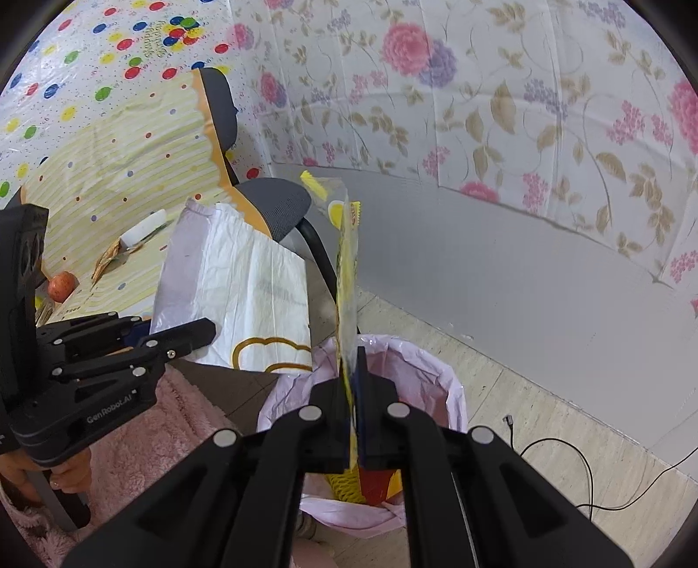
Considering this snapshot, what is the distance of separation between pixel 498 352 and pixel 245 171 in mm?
975

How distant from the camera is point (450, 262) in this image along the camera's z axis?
0.553 meters

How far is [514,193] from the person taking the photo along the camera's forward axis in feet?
1.163

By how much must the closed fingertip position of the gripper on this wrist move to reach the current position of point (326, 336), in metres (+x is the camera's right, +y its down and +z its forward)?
(-0.066, 0.084, 0.647)

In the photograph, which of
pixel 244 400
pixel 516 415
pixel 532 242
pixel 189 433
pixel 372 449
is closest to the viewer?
pixel 372 449

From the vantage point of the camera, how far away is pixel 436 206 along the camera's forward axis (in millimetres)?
496

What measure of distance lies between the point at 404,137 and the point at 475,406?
60.5 cm

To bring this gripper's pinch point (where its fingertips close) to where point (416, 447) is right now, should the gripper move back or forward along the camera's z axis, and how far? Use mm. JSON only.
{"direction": "back", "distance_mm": 67}

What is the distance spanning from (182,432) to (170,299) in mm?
161

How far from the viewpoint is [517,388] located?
54.5 cm

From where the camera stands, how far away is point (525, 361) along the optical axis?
1.718ft

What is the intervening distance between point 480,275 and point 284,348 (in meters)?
0.451

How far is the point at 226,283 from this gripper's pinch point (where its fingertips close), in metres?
0.110

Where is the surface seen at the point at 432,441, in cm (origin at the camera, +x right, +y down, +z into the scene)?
(2.3, 4.0, 6.3)

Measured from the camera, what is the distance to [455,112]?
0.342 metres

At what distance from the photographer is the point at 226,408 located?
635mm

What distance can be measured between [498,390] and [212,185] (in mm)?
851

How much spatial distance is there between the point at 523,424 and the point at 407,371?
0.381 metres

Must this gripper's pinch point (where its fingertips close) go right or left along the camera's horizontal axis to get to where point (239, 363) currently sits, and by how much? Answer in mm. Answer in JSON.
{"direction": "left", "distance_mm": 75}

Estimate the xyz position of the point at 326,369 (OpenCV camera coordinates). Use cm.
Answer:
(-3.4, 11.3, 39.9)

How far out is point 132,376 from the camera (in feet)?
0.289

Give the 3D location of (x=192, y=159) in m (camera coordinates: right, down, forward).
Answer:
(-0.359, -0.311, 0.485)

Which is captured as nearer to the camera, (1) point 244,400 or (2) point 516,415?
(2) point 516,415

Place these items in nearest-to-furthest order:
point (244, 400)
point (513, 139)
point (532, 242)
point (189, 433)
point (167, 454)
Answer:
1. point (167, 454)
2. point (189, 433)
3. point (513, 139)
4. point (532, 242)
5. point (244, 400)

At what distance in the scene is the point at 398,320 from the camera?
30.56 inches

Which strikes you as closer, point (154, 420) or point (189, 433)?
point (154, 420)

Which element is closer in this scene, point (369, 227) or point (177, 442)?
point (177, 442)
